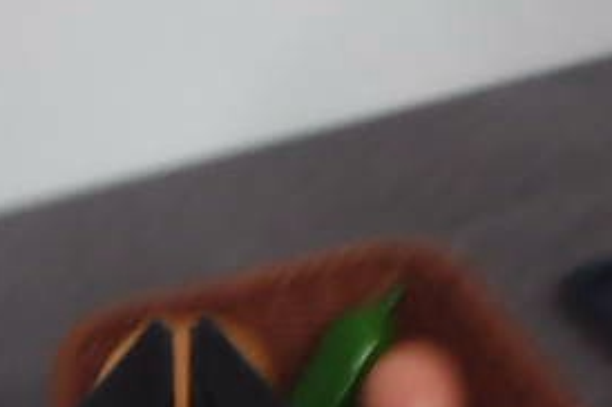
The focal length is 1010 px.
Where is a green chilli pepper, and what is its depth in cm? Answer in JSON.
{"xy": [356, 338], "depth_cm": 46.5}
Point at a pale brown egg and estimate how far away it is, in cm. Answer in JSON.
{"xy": [416, 396], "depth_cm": 42.3}
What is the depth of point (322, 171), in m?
0.750
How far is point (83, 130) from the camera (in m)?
0.771
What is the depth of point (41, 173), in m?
0.775
